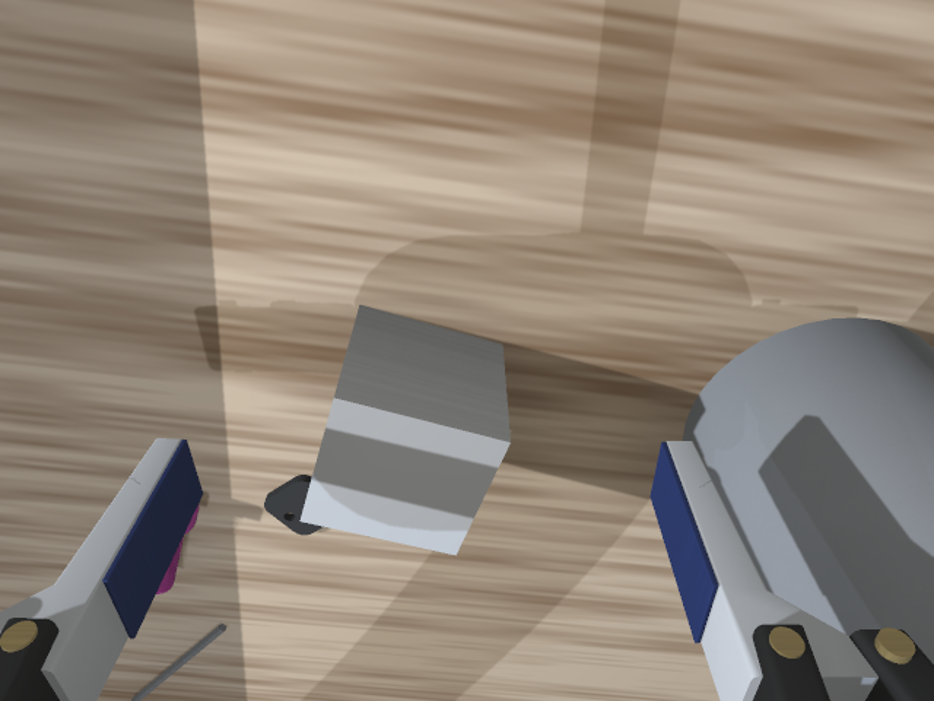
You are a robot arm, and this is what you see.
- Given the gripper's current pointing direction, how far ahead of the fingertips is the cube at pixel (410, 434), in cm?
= 1.3
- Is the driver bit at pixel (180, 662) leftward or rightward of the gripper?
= left
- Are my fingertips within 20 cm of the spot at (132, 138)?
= Yep
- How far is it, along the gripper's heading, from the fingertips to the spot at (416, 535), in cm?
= 1.3
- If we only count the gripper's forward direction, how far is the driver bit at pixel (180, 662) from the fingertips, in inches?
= 2.0
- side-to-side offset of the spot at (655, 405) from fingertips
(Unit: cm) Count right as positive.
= 6.4
